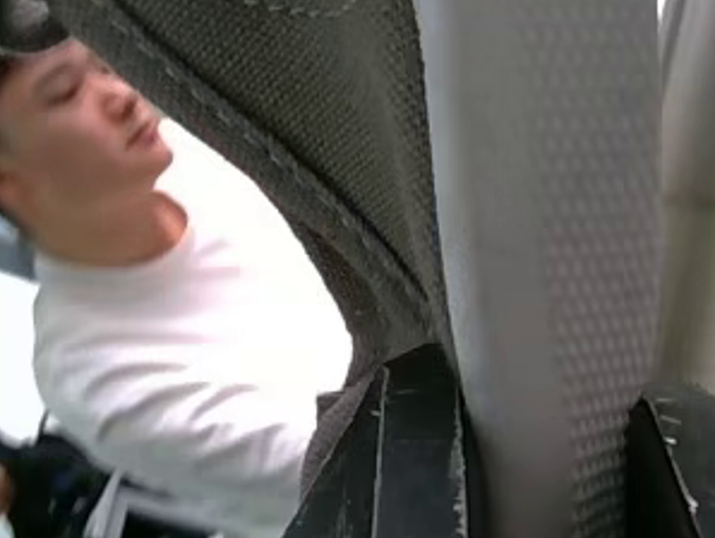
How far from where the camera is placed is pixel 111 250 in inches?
35.71

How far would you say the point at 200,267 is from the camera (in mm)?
928

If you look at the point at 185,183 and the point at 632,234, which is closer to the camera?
the point at 632,234

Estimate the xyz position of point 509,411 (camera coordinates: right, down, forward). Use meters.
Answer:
(0.012, 0.011, 0.073)

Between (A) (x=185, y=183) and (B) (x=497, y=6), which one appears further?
(A) (x=185, y=183)

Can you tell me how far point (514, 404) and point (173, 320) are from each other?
2.814 feet

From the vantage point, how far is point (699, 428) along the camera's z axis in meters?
0.073

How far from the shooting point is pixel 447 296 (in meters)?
0.078

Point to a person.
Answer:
(183, 344)

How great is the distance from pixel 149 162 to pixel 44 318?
18.2 cm

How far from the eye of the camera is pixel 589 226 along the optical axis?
7.5cm

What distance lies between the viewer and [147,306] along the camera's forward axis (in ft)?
2.995

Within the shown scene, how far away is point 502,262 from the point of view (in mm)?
73

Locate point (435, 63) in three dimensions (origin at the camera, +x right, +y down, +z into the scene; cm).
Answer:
(0.6, -1.5, 7.3)

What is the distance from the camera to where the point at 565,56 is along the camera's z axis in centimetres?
7.3

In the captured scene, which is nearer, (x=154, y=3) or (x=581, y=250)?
(x=581, y=250)

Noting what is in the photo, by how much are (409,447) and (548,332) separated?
1.4 cm

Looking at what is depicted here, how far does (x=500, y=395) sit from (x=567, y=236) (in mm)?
14
